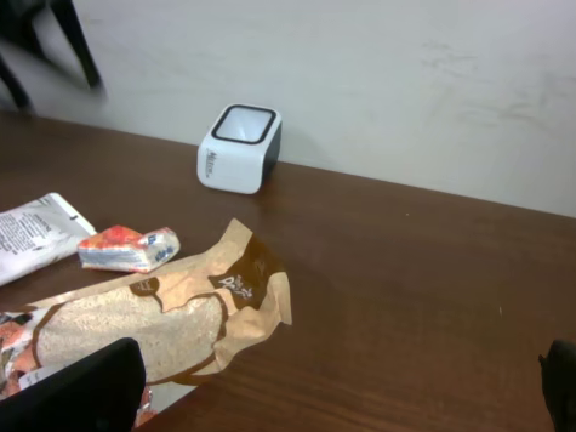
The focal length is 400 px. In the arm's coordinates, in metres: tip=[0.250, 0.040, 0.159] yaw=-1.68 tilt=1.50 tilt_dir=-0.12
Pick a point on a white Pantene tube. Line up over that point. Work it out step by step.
White Pantene tube: at (22, 238)
Going straight down, the gripper lands: below the image
Gap right in the image ~ -0.269 m
Gap up in the image ~ 0.228 m
Image right, in the arm's axes = (cos(yaw), sin(yaw)) = (cos(-1.68), sin(-1.68)) = (-0.109, -0.994)
Image up, in the arm's axes = (-sin(yaw), cos(yaw)) = (0.994, -0.109)
Move = gap right * image right + gap up * image up = -0.269 * (-0.109, -0.994) + 0.228 * (0.994, -0.109) = (0.256, 0.243) m
Target = tip + move = (0.250, 0.040) + (0.256, 0.243) = (0.506, 0.283) m
Distance to move = sqrt(0.256**2 + 0.243**2) = 0.353 m
Lined up to begin with (within 0.02 m)? 0.353 >= 0.02, so no
